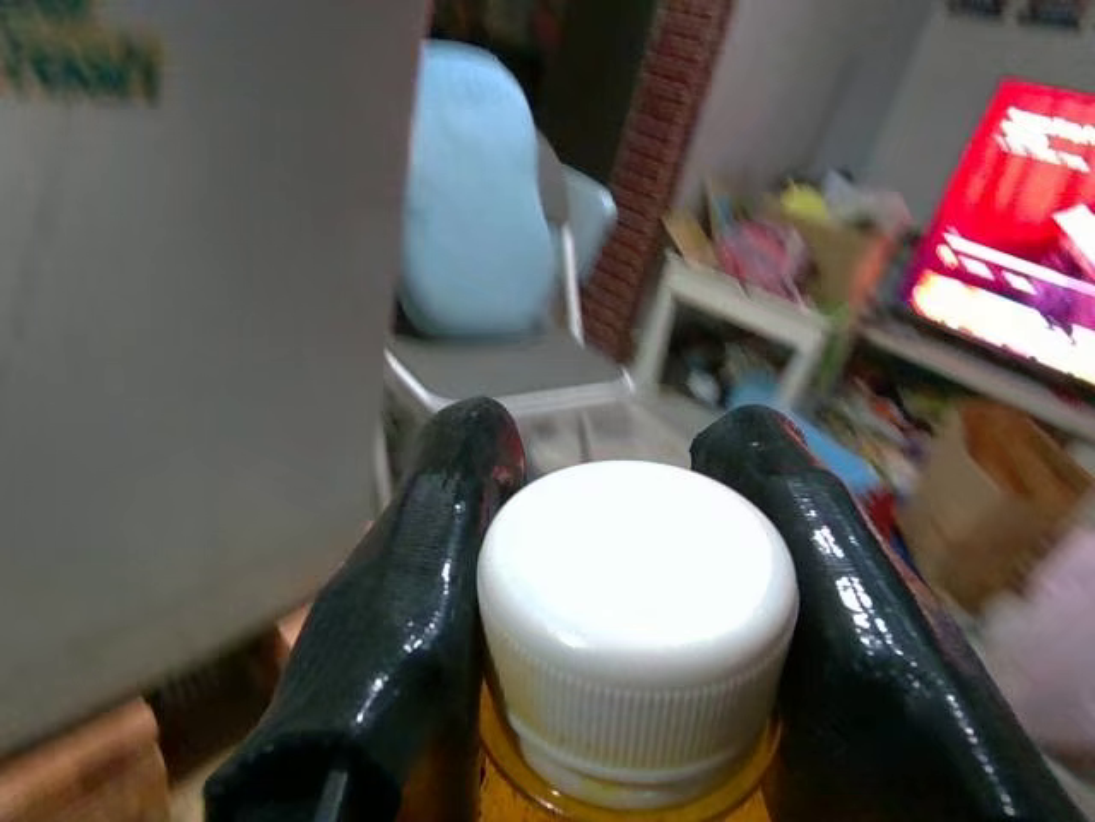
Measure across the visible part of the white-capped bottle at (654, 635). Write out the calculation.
True size ≈ 2.6 cm
Opposite edges: (485, 635), (791, 635)
Size in pixels = 791 - 485 = 306 px
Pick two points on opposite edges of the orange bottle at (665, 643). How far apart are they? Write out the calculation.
True size ≈ 2.6 cm
Opposite edges: (484, 639), (787, 646)
Size in pixels = √((787 - 484)² + (646 - 639)²) = 303 px
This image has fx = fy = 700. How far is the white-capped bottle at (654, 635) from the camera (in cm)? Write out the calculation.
Depth = focal length · true size / size in pixels = 700 · 2.6 / 306 = 5.9 cm
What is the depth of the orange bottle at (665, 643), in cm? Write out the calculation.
Depth = focal length · true size / size in pixels = 700 · 2.6 / 303 = 6.0 cm
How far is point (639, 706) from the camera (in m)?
0.056
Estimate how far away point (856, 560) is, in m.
0.063
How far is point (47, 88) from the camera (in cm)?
43.3
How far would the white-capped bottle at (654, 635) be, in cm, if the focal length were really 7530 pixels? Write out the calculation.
Depth = focal length · true size / size in pixels = 7530 · 2.6 / 306 = 64.0 cm
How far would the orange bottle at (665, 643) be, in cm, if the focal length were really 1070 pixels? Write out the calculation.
Depth = focal length · true size / size in pixels = 1070 · 2.6 / 303 = 9.2 cm
